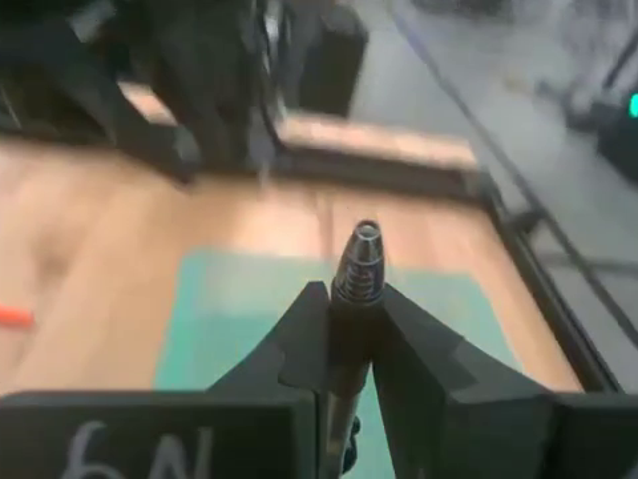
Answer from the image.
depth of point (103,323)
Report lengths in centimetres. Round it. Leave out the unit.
35
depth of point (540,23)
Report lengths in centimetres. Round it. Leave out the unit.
480
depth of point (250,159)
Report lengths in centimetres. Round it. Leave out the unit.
56
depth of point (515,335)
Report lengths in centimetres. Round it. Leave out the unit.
45
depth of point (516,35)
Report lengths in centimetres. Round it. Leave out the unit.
459
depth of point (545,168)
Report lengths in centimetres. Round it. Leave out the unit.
289
